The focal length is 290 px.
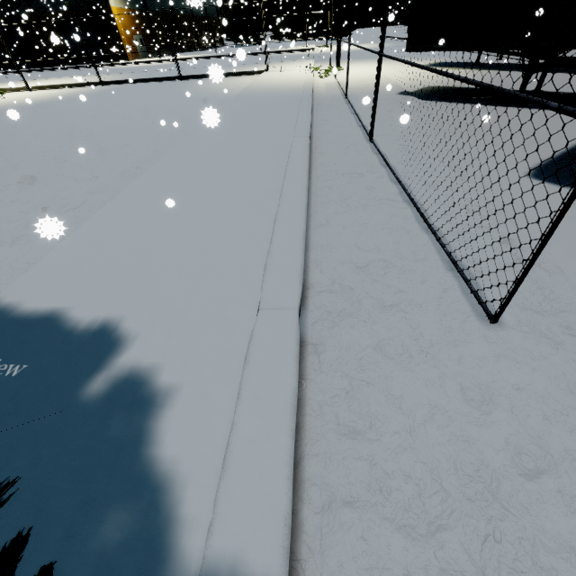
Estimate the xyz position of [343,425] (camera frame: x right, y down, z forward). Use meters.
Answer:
(0.34, 0.85, 1.78)

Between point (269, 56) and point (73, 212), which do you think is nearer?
point (73, 212)

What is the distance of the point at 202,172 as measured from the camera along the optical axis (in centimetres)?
482

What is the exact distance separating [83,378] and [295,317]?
154cm

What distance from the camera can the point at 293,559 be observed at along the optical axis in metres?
1.35

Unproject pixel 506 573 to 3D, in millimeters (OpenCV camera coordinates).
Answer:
(959, 1256, 1266)

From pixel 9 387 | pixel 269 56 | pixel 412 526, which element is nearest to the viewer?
pixel 412 526

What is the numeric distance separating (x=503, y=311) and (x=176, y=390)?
8.00ft

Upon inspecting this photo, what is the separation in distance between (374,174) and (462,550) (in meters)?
4.62

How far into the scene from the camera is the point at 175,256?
9.91ft

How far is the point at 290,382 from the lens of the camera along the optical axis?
1.84 m

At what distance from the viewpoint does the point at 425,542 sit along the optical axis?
1365 mm

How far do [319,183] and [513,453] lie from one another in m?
4.02

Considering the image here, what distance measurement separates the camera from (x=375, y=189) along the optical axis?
14.0 ft

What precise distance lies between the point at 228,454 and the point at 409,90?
13.4 meters

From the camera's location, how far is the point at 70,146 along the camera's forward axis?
288 inches

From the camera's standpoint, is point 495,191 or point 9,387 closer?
point 9,387

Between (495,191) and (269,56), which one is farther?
(269,56)

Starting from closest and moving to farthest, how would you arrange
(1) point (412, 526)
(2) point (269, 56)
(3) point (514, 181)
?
(1) point (412, 526)
(3) point (514, 181)
(2) point (269, 56)

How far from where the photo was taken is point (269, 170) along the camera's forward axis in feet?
15.5

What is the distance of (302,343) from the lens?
7.47 ft

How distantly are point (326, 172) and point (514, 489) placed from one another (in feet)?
15.0

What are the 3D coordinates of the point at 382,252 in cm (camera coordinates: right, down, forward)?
(101, -38, 309)
